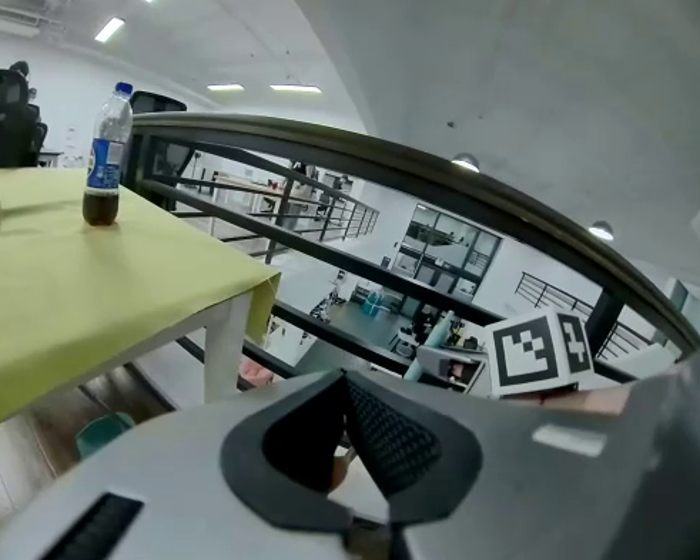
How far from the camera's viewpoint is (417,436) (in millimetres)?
66

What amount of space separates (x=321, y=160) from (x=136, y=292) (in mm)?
365

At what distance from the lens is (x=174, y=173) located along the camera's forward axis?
35.23 inches

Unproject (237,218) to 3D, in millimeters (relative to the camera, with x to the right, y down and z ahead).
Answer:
(-269, -145, 463)

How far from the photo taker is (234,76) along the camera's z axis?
10.165ft

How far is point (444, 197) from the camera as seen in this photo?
0.34 meters

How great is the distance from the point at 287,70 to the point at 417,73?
8.188 feet

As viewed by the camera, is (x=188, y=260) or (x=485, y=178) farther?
(x=485, y=178)

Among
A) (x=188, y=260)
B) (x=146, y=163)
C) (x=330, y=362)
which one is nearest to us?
(x=188, y=260)

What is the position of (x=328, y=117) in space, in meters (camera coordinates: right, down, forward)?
(-0.444, -3.680, 4.108)

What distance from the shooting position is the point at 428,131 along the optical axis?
11.943 ft

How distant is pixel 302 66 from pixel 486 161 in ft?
14.02

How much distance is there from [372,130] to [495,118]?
211.8 centimetres

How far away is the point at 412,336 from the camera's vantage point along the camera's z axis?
5.83 m

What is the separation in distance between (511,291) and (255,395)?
8.00 metres

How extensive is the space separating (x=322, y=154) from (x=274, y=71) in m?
4.80

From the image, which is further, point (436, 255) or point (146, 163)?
point (436, 255)

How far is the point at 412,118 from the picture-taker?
3.38 metres

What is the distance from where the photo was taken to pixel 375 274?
0.41 m

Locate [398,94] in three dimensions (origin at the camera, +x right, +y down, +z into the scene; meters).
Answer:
(0.782, -2.798, 2.595)

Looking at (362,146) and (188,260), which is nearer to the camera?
(188,260)

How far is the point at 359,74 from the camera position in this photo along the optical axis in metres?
1.67

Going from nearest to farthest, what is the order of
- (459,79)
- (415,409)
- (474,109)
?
(415,409) → (459,79) → (474,109)
